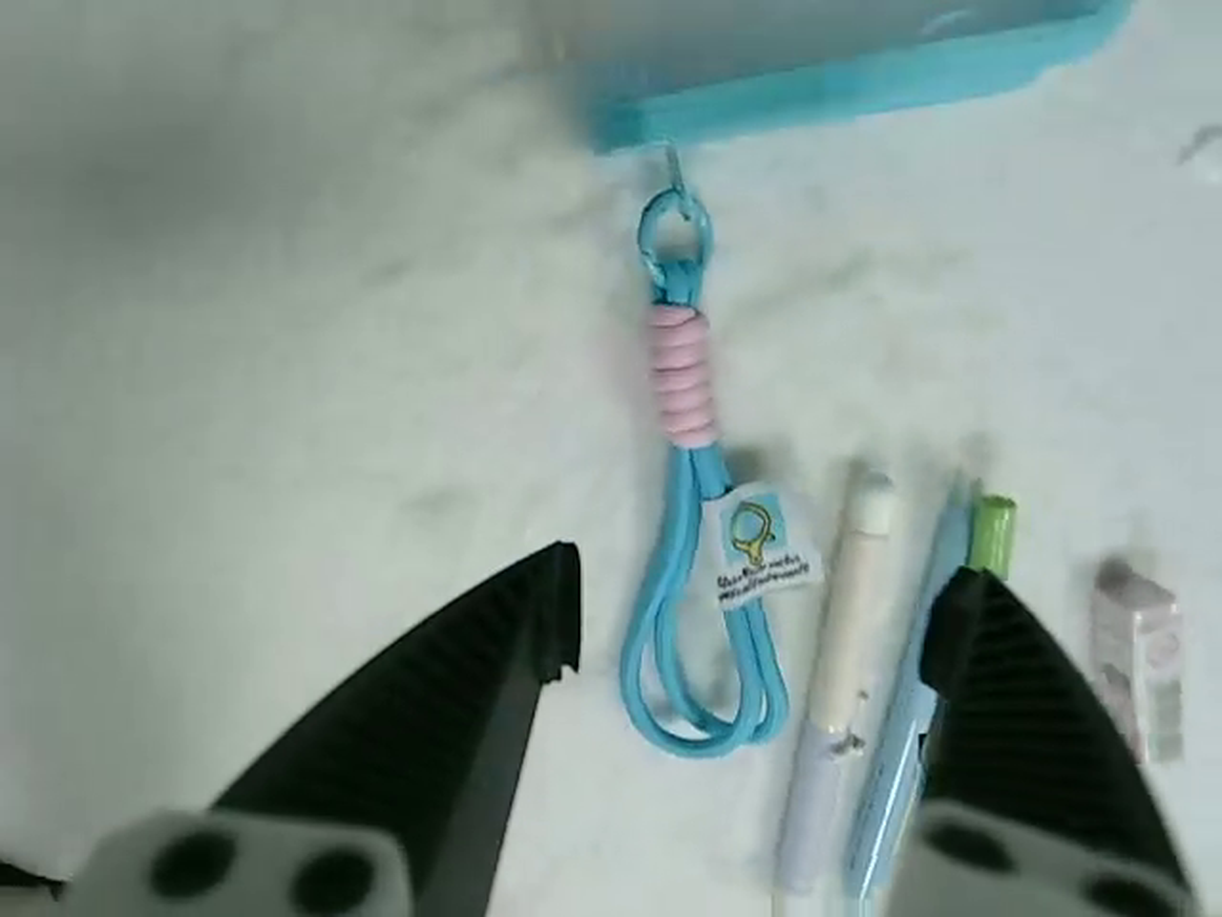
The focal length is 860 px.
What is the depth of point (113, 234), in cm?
19.5
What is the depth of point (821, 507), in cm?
24.1
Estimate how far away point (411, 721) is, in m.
0.098
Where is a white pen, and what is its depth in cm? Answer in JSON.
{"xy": [850, 629], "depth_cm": 25.0}
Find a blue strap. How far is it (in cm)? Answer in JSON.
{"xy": [697, 476], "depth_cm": 22.4}
